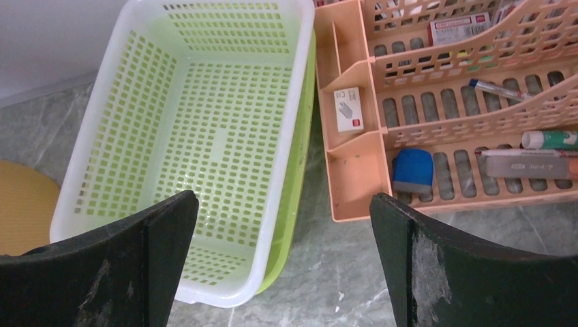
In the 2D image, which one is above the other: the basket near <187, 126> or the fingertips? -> the basket near <187, 126>
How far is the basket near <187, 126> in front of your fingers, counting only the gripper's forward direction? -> about 244 mm
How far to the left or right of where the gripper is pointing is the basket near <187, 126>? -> left 155 mm
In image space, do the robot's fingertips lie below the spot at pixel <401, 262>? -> no
